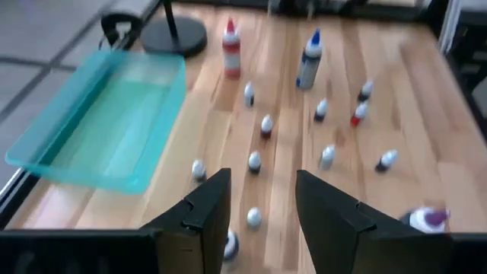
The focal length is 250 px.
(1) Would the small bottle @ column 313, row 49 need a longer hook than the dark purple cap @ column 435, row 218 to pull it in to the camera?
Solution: yes
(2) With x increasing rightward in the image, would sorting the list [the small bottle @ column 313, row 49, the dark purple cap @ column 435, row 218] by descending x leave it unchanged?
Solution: no
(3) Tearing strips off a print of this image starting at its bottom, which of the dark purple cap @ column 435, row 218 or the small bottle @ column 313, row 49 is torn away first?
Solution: the dark purple cap
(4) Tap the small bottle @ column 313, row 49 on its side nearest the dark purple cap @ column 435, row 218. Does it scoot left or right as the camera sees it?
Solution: left
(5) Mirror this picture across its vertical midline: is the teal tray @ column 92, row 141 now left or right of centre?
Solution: right
